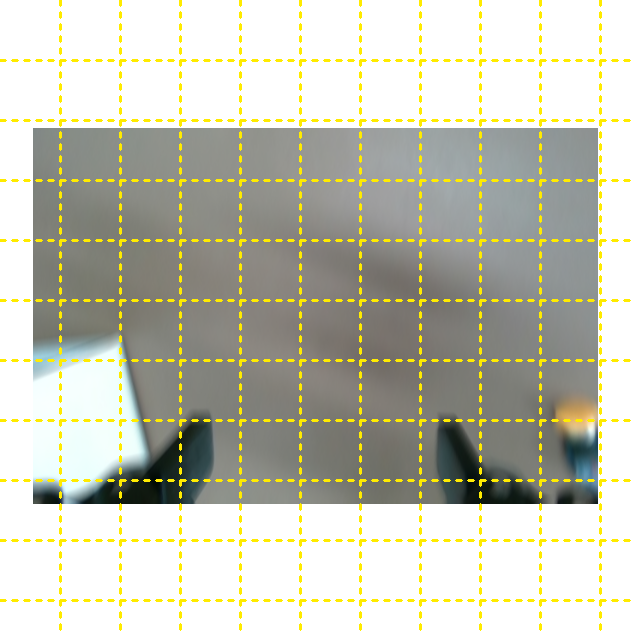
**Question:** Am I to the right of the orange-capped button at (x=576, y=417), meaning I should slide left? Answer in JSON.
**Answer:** {"estimate": false}

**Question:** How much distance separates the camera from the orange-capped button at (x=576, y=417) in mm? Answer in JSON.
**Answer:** {"estimate_mm": 376}

